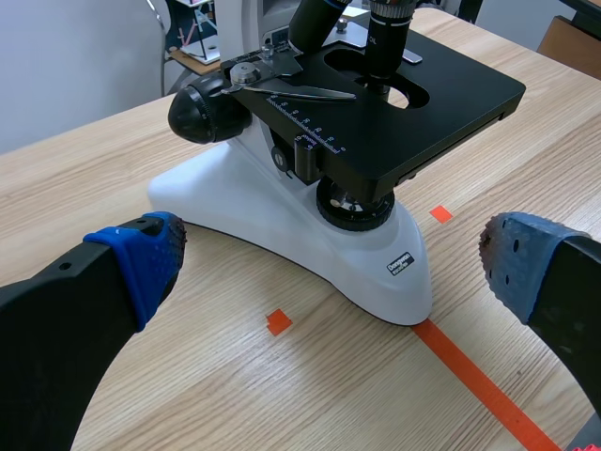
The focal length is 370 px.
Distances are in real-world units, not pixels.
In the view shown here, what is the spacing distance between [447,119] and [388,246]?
0.12 metres

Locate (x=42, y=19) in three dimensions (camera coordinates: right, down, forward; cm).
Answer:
(-71.4, -58.3, 100.1)

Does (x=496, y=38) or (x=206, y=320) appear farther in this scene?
(x=496, y=38)

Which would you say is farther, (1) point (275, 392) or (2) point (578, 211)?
(2) point (578, 211)

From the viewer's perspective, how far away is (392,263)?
295mm

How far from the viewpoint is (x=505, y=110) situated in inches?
8.84

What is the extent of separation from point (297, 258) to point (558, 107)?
47.6 cm

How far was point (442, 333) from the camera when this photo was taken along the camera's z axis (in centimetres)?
31.9

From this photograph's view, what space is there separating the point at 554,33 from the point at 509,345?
1.03 m

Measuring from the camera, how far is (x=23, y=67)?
994 millimetres

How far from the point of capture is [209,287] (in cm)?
34.4

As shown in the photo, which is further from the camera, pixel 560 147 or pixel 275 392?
pixel 560 147

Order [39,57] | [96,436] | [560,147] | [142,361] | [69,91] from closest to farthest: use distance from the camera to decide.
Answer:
[96,436], [142,361], [560,147], [39,57], [69,91]

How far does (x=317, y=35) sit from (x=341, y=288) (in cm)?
19.2

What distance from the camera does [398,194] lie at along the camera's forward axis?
0.42 metres

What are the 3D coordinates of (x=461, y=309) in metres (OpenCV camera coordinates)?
(0.143, 0.070, 0.333)

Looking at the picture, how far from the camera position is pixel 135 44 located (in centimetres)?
129.9

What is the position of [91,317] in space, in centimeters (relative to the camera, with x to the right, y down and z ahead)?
(-4.6, 1.8, 7.9)

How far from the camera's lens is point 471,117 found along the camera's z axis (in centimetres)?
20.9

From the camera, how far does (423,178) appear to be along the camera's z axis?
1.434 feet

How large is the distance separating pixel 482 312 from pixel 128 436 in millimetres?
306

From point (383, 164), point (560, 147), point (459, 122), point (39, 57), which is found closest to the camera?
point (383, 164)

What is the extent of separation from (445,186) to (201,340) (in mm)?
313
